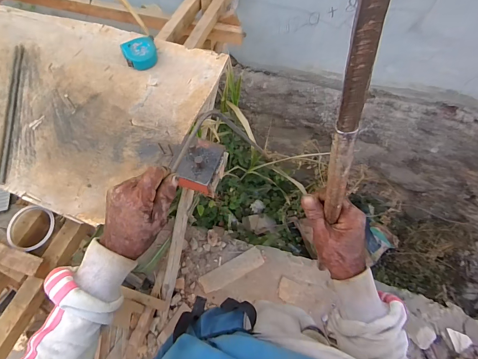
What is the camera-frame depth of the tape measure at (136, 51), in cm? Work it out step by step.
Opposite edges: (124, 58), (156, 47)
True size parallel to the image plane ≈ 8.4 cm
Size in the image = √((156 - 124)² + (58 - 47)²) = 34 px
Focal length ≈ 290 px
Depth = focal length × true size / size in the image = 290 × 8.4 / 34 = 71.6 cm
